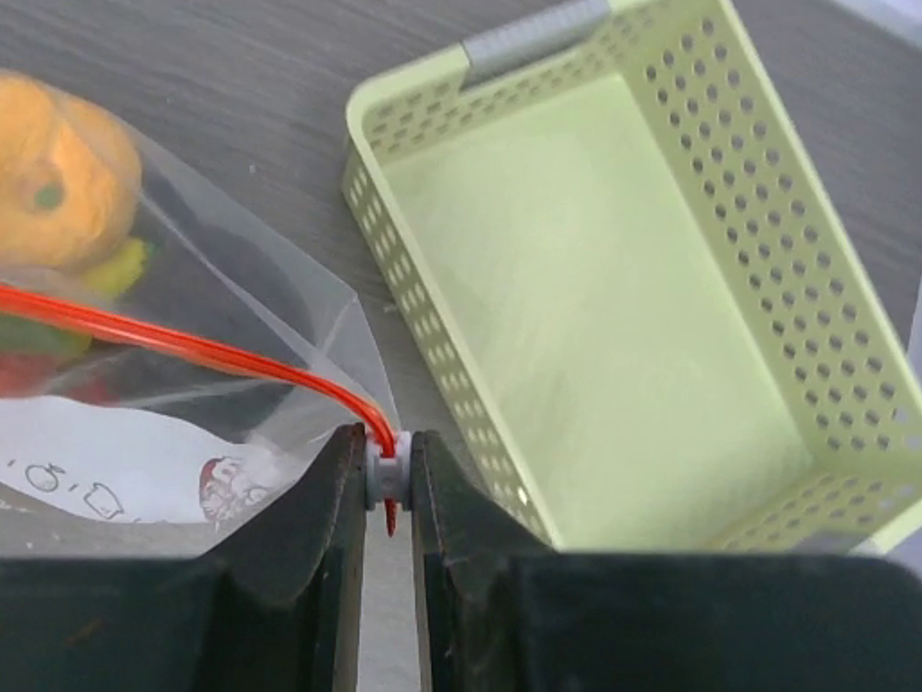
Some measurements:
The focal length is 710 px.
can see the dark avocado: false
basket (x, y): x=813, y=279
